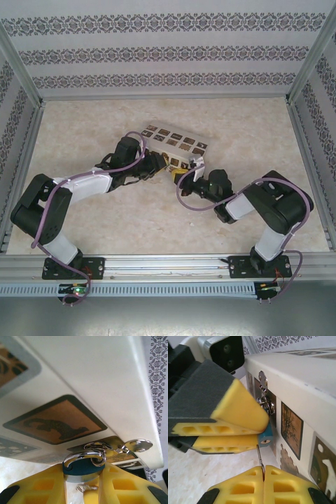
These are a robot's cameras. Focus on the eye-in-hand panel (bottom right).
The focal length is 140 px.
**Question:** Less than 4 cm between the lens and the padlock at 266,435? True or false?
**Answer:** false

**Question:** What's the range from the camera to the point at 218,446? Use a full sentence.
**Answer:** The point at 218,446 appears at a camera distance of 12.1 cm.

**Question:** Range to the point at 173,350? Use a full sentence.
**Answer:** Along the camera's viewing axis, the point at 173,350 is 11.1 cm out.

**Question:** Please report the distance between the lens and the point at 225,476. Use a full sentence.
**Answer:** Looking through the camera, the point at 225,476 is about 24.7 cm away.

